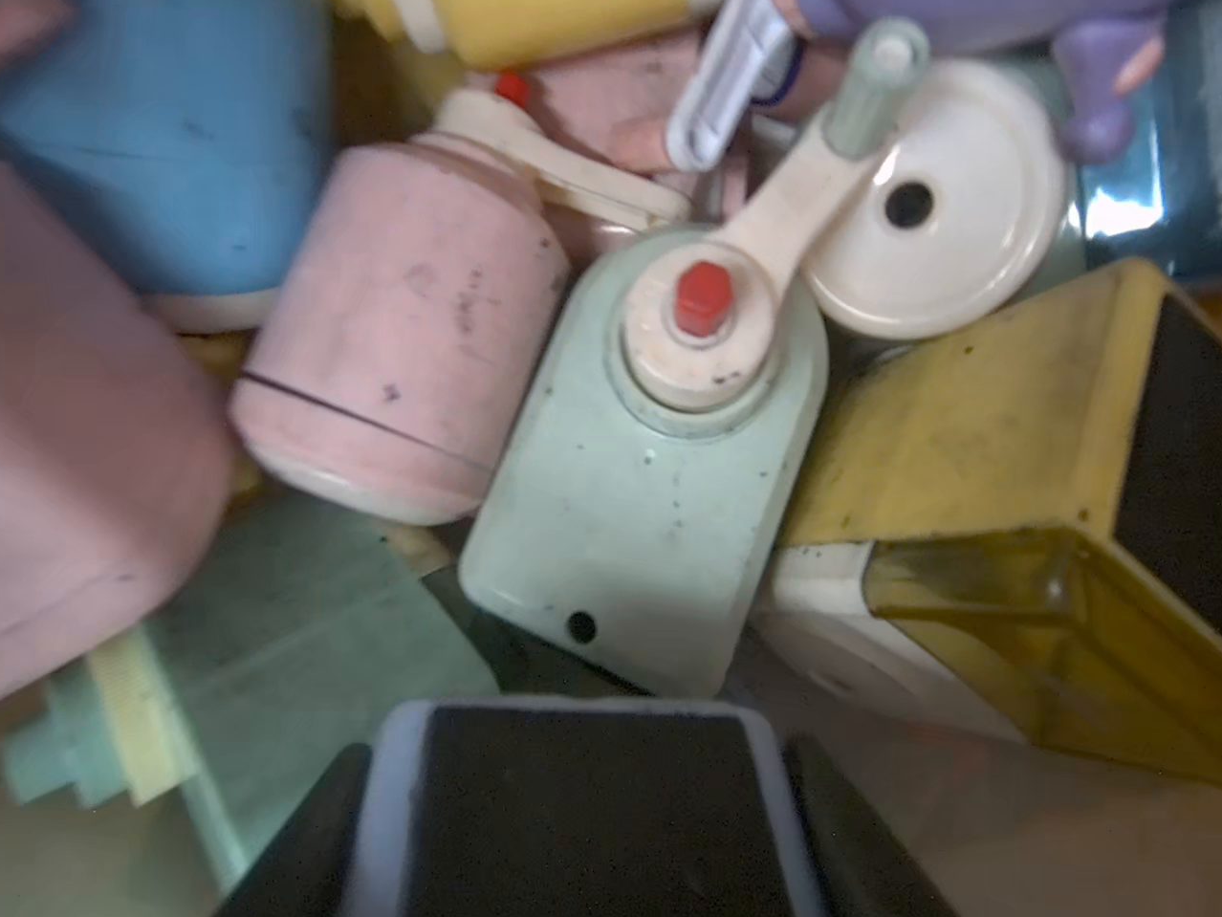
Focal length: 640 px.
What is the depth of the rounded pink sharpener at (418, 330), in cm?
11.9
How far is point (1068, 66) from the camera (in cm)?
10.6
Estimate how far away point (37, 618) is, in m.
0.095
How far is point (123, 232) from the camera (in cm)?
11.9
